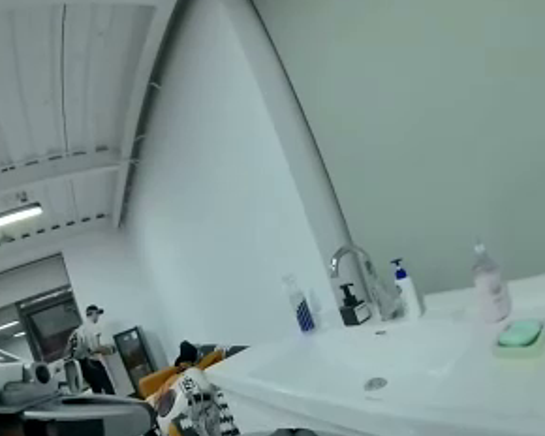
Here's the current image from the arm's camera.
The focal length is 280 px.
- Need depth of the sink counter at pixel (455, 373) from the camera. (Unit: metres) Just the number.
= 0.360
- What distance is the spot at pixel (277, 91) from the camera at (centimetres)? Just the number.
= 128.5
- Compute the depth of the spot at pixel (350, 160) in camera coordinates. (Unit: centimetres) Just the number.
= 113.1
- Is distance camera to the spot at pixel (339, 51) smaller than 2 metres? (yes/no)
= Yes.
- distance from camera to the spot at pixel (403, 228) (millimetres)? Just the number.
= 980
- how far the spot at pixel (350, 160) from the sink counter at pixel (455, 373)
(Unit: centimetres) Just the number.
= 90.6
